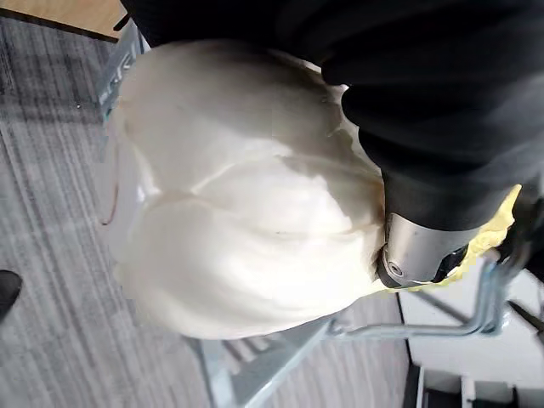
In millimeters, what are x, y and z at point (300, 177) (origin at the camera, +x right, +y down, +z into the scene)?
(6, -11, 78)

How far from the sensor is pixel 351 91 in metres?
0.063

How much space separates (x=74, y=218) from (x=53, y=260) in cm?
9.0

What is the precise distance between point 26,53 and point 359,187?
0.725 metres

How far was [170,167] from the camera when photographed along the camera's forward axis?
7.3 centimetres

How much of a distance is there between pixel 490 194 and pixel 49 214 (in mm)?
662

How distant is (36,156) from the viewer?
1.598 feet

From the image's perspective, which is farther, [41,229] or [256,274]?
[41,229]

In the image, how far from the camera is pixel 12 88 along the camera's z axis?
1.521 feet

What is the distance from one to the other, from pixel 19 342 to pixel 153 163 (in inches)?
23.51

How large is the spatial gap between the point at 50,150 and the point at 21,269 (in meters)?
0.232

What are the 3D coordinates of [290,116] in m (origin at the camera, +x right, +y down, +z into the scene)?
(0.003, -0.028, 0.076)

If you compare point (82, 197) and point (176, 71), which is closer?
point (176, 71)

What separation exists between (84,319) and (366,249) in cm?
64.1

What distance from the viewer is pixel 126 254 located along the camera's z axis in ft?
0.276

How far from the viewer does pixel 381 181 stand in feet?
0.278

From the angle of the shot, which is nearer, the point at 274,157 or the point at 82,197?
the point at 274,157

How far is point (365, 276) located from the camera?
0.094m

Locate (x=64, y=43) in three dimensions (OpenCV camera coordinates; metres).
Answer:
(-0.463, -0.361, 0.536)

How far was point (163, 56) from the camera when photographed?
7.5cm

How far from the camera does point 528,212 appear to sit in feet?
0.489
